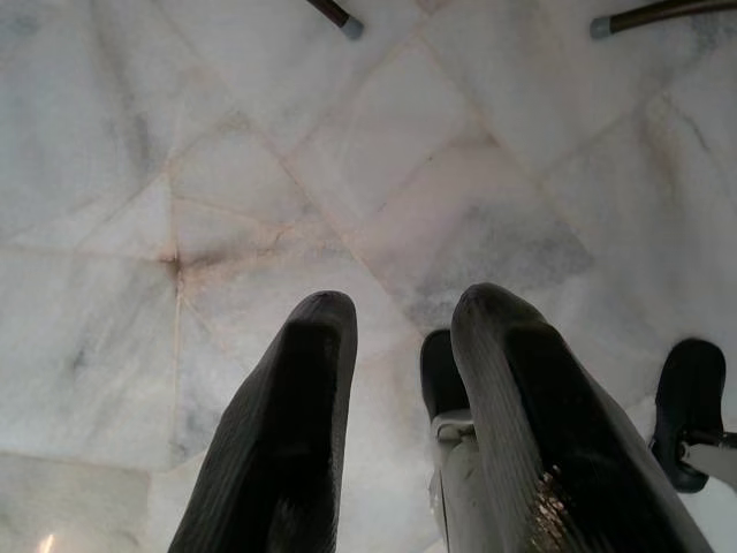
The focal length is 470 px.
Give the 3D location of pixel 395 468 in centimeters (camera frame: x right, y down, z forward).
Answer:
(3.2, 27.2, 66.4)

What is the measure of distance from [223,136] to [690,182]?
2.179ft

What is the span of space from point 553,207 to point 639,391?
0.277 m

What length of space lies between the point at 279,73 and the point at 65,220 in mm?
405

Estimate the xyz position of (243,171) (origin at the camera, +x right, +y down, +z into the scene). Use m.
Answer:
(-0.192, -0.154, 0.700)

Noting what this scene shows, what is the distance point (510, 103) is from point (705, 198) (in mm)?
294

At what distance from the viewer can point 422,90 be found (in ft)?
2.215

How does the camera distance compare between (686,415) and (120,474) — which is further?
(120,474)

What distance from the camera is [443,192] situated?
67.0 cm

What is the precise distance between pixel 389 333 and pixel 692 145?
0.489 metres

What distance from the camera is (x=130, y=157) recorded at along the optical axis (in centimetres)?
72.2

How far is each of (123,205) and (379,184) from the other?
1.296 ft

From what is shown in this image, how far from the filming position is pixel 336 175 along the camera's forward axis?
68.5 cm

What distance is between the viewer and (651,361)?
0.640 meters

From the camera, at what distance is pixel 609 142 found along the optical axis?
25.60 inches

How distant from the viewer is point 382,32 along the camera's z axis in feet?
2.237

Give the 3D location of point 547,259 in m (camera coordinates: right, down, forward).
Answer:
(0.243, -0.021, 0.655)

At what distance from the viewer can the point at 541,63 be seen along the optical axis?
2.165 ft

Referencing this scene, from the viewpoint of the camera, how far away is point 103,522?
0.721m
